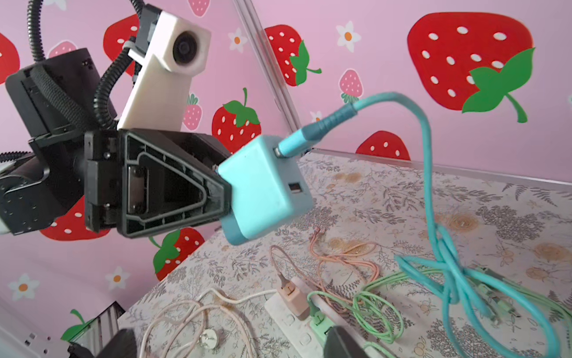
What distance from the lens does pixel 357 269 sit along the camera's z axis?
548 millimetres

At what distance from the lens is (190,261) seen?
0.757 meters

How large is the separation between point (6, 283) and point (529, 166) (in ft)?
3.544

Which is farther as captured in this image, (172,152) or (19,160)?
(19,160)

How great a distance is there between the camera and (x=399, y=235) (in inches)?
22.64

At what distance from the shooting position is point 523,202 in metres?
0.538

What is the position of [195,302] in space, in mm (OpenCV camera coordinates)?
(-197, 250, 612)

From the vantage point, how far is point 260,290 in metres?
0.590

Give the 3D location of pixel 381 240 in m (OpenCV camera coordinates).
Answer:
(0.165, 0.104, 0.577)

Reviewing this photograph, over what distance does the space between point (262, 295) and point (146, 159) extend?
0.466 metres

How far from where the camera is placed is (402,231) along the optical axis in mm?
578

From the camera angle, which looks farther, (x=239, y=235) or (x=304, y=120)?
(x=304, y=120)

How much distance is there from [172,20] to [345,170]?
66.3 centimetres

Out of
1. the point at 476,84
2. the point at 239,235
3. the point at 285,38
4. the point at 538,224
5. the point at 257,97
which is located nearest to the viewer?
the point at 239,235

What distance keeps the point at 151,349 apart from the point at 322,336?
393mm

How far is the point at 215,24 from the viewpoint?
0.791m

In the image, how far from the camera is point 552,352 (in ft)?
1.178

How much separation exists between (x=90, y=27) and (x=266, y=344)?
0.725 metres

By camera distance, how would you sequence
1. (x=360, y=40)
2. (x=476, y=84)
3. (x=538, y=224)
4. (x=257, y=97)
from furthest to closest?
(x=257, y=97) → (x=360, y=40) → (x=476, y=84) → (x=538, y=224)

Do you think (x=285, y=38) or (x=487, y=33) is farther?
(x=285, y=38)

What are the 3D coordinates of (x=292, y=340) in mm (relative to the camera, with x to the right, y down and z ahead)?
(5, 223, 447)

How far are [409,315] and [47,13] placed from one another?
0.860 m

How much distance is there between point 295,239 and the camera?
66.7 cm
